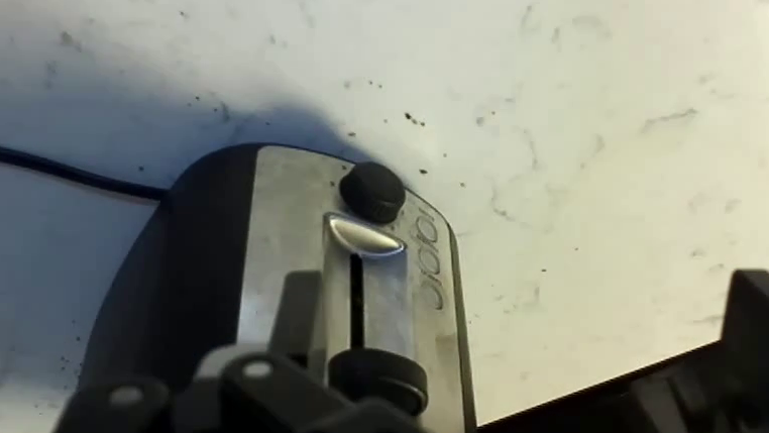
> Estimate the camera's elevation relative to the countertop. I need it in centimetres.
29.0
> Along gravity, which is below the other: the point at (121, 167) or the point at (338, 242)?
point at (121, 167)
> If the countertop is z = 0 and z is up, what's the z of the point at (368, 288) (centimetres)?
8.4
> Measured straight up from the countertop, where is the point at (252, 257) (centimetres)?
9.0
